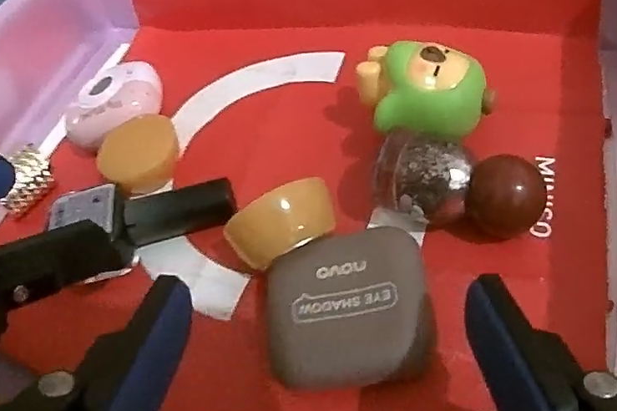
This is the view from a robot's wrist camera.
Operator: which is tinier in reality, the eye shadow case at column 346, row 316 or the brown ball?
Robot: the brown ball
Operator: Which way along the image's horizontal axis does the eye shadow case at column 346, row 316 need to go to meet the brown ball? Reply with left or right.
Robot: right
Operator: For the brown ball to reach the eye shadow case at column 346, row 316, which vertical direction in the image does it need to move?
Robot: down
Operator: Compared with the glitter globe, is the eye shadow case at column 346, row 316 down or up in the picture?
Robot: down
